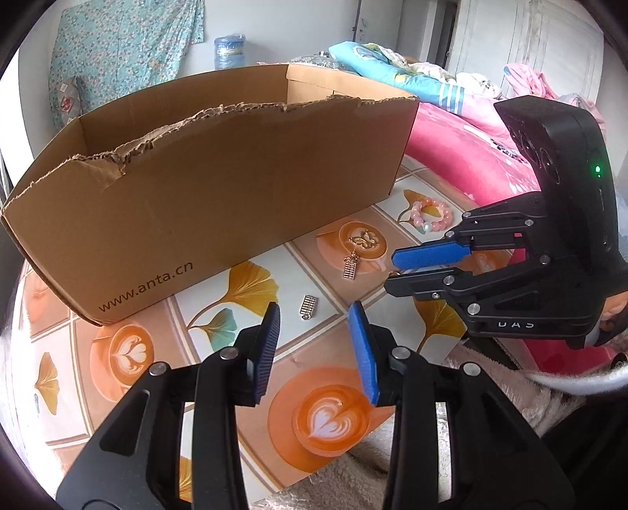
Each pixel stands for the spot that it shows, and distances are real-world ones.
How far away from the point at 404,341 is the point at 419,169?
252 millimetres

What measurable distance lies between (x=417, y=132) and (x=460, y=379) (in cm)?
42.3

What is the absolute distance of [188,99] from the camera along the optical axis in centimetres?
23.0

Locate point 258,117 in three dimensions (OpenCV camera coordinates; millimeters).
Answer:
(-28, -64, 102)

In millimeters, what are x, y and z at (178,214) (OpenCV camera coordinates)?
(-72, -19, 112)

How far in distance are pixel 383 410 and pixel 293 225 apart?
142 millimetres

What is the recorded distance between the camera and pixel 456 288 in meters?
0.12

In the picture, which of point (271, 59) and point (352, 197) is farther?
point (271, 59)

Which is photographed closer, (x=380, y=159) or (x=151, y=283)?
(x=151, y=283)

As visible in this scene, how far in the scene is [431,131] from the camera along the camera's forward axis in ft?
1.18

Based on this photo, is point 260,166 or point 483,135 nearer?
point 260,166

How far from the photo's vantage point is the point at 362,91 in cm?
20.8

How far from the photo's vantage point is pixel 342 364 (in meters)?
0.13

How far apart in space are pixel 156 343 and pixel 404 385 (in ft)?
0.47

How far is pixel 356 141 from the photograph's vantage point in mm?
158

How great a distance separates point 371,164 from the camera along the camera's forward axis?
18.9 centimetres

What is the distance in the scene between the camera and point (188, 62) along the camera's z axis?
4.312ft

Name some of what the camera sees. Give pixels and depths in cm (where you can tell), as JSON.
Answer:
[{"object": "gold charm", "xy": [351, 268], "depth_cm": 17.8}, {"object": "silver charm", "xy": [307, 307], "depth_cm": 15.4}, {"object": "bracelet", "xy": [431, 215]}, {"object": "open cardboard box", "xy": [196, 188], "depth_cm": 10.9}]
